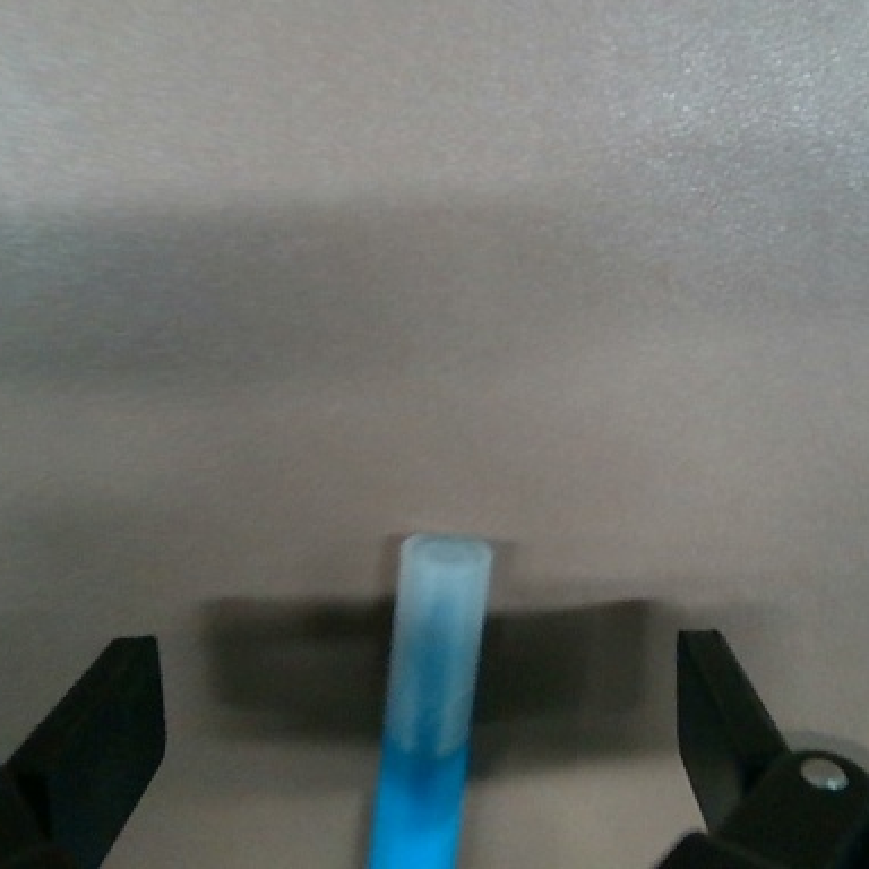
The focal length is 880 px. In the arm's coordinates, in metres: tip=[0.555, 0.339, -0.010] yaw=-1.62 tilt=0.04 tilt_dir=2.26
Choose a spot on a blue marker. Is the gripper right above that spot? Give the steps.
Blue marker: at (433, 709)
Going straight down, the gripper lands at: (420, 648)
Error right in the picture ≈ 0.003 m
Error up in the picture ≈ -0.004 m
Picture right, in the arm's axes = (cos(yaw), sin(yaw)) = (cos(-1.62), sin(-1.62)) = (-0.049, -0.999)
Picture up, in the arm's axes = (-sin(yaw), cos(yaw)) = (0.999, -0.049)
Move = error right * picture right + error up * picture up = 0.003 * (-0.049, -0.999) + (-0.004) * (0.999, -0.049) = (-0.004, -0.003) m
Goal = tip + move = (0.555, 0.339) + (-0.004, -0.003) = (0.551, 0.336) m
Length of the move = sqrt((-0.004)^2 + (-0.003)^2) = 0.005 m
Lined up (within 0.02 m)? 0.005 < 0.02, so yes
